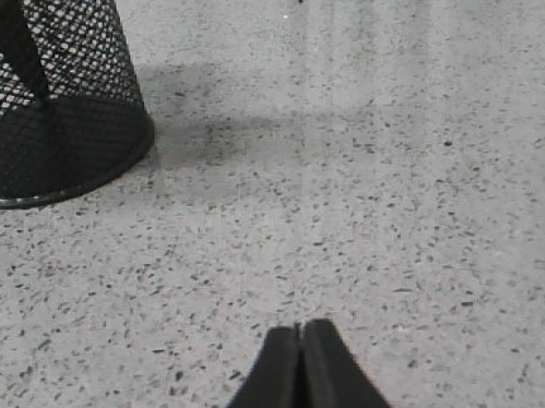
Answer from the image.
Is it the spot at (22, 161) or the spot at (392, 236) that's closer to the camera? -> The spot at (392, 236).
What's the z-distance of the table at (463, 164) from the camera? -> 22.5 centimetres.
